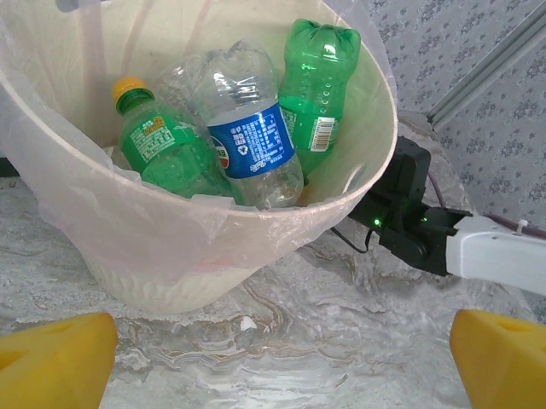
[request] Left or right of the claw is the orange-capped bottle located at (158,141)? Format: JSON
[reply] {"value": "left"}
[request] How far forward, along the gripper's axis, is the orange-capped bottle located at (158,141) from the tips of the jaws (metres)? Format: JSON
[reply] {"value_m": 0.162}
